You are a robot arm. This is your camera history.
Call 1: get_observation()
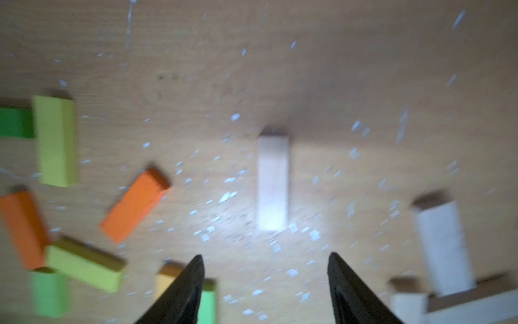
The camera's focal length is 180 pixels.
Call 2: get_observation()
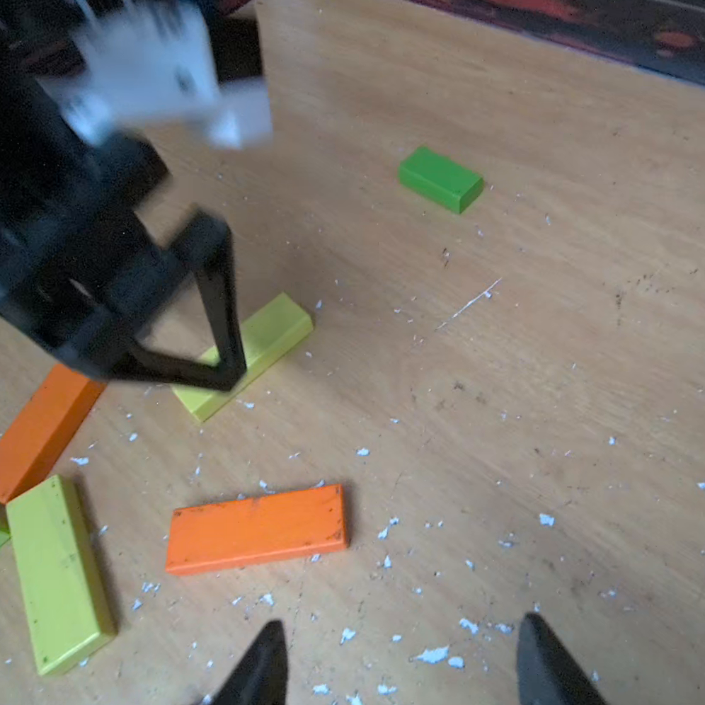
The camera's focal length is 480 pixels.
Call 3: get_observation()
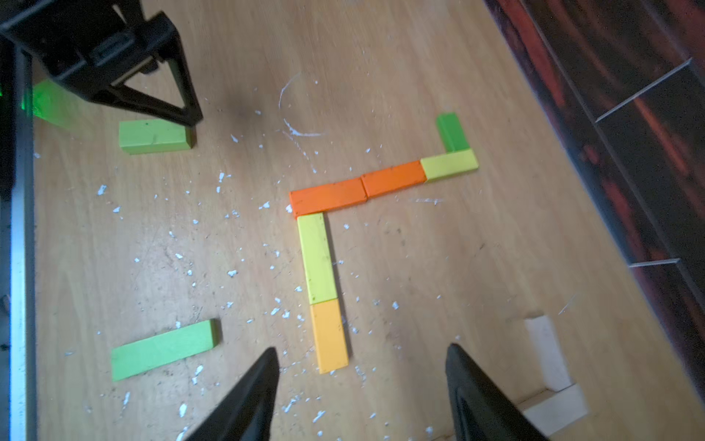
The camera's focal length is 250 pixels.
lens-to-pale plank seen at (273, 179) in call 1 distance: 18.3 centimetres
